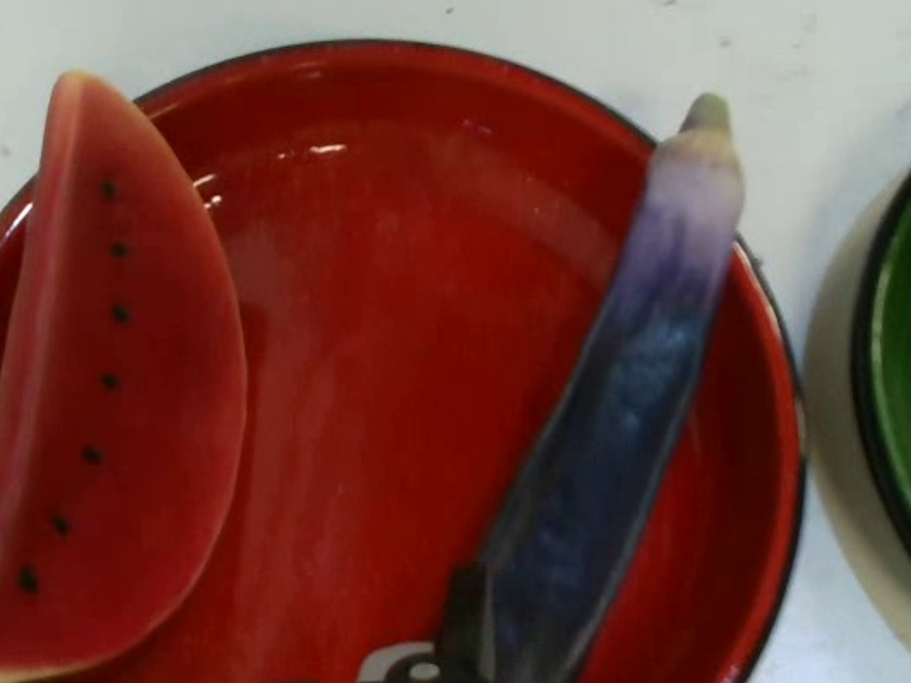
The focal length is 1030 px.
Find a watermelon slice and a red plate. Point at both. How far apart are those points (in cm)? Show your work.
Watermelon slice: at (117, 427), depth ≈ 26.0 cm
Red plate: at (420, 204), depth ≈ 34.0 cm
Gap in the image plane ≈ 9.8 cm
Depth gap = 34.0 − 26.0 = 8.0 cm
Straight-line distance = √(gap in the image plane² + depth gap²) = √(9.8² + 8.0²) = 12.7 cm
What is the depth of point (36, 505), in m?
0.237
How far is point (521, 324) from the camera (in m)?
0.329
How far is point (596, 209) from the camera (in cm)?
33.0
